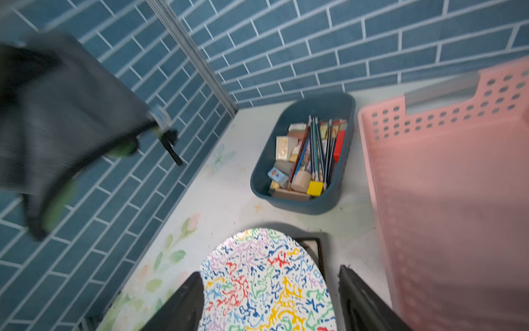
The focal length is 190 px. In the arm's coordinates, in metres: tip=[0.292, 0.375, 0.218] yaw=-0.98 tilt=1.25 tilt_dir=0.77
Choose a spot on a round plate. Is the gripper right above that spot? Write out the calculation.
Round plate: at (265, 287)
Spot straight below the gripper: (346, 323)
Gap right in the image ≈ -0.107 m
Gap up in the image ≈ 0.043 m
Image right, in the arm's axes = (cos(yaw), sin(yaw)) = (cos(-0.98), sin(-0.98)) = (0.557, -0.830)
Image up, in the arm's axes = (-sin(yaw), cos(yaw)) = (0.830, 0.557)
Move = gap right * image right + gap up * image up = -0.107 * (0.557, -0.830) + 0.043 * (0.830, 0.557) = (-0.024, 0.113) m
New position = tip + move = (0.292, 0.375) + (-0.024, 0.113) = (0.268, 0.488) m
Distance to move = sqrt((-0.024)^2 + 0.113^2) = 0.116 m
Lined up (within 0.02 m)? 0.116 >= 0.02, so no
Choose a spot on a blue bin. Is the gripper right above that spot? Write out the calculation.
Blue bin: at (328, 106)
Spot straight below the gripper: (346, 323)
Gap right in the image ≈ 0.064 m (measured parallel to the ground, though from here the point appears left of the landing spot)
Gap up in the image ≈ 0.354 m
Image right, in the arm's axes = (cos(yaw), sin(yaw)) = (cos(-0.98), sin(-0.98)) = (0.557, -0.830)
Image up, in the arm's axes = (-sin(yaw), cos(yaw)) = (0.830, 0.557)
Move = gap right * image right + gap up * image up = 0.064 * (0.557, -0.830) + 0.354 * (0.830, 0.557) = (0.329, 0.144) m
New position = tip + move = (0.292, 0.375) + (0.329, 0.144) = (0.621, 0.519) m
Distance to move = sqrt(0.329^2 + 0.144^2) = 0.359 m
Lined up (within 0.02 m)? 0.359 >= 0.02, so no
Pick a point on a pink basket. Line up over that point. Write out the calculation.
Pink basket: at (447, 157)
Spot straight below the gripper: (346, 323)
Gap right in the image ≈ 0.192 m
Gap up in the image ≈ 0.173 m
Image right, in the arm's axes = (cos(yaw), sin(yaw)) = (cos(-0.98), sin(-0.98)) = (0.557, -0.830)
Image up, in the arm's axes = (-sin(yaw), cos(yaw)) = (0.830, 0.557)
Move = gap right * image right + gap up * image up = 0.192 * (0.557, -0.830) + 0.173 * (0.830, 0.557) = (0.251, -0.063) m
New position = tip + move = (0.292, 0.375) + (0.251, -0.063) = (0.543, 0.312) m
Distance to move = sqrt(0.251^2 + (-0.063)^2) = 0.259 m
Lined up to begin with (within 0.02 m)? 0.259 >= 0.02, so no
